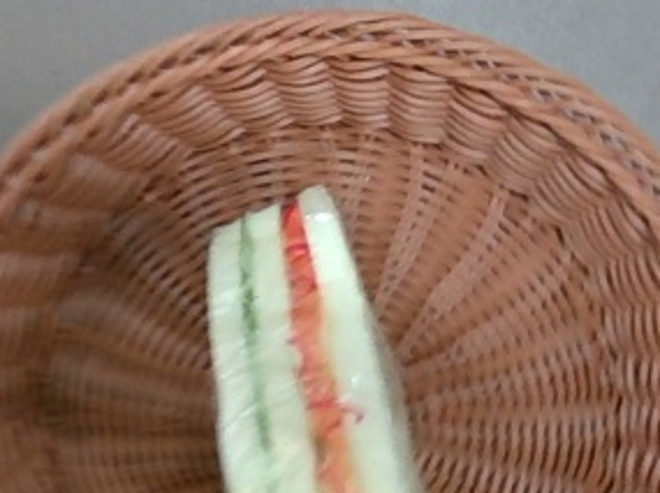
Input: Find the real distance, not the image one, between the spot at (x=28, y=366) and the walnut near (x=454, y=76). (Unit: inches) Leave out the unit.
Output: not in the image
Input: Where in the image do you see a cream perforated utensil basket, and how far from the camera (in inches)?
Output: cream perforated utensil basket not found
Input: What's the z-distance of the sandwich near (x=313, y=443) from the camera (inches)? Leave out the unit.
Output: 10.1
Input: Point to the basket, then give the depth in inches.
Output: (x=594, y=269), 13.0 in
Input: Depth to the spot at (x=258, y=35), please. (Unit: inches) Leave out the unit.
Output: 11.1
